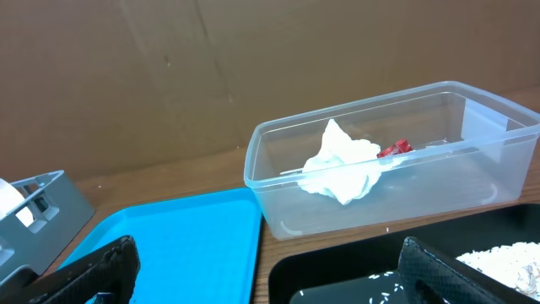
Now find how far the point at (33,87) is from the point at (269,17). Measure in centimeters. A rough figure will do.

56cm

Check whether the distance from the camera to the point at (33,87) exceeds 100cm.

no

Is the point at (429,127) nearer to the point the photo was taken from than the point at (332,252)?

no

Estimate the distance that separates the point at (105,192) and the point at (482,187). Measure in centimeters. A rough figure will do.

71cm

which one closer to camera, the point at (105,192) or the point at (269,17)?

the point at (269,17)

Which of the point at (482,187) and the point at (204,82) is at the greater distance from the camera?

the point at (204,82)

